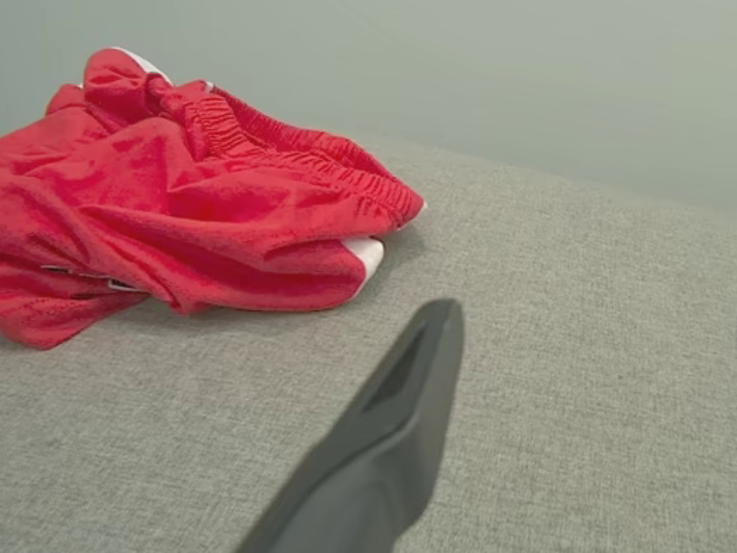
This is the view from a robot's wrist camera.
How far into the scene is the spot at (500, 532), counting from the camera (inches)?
Depth: 8.4in.
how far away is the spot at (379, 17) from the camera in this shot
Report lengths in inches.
That's 28.7in.
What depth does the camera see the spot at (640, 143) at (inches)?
Roughly 27.4in.
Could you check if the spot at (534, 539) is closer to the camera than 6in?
no
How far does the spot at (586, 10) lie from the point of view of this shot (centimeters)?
Its depth is about 64.9cm.
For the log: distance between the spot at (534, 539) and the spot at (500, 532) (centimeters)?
roughly 1.1cm
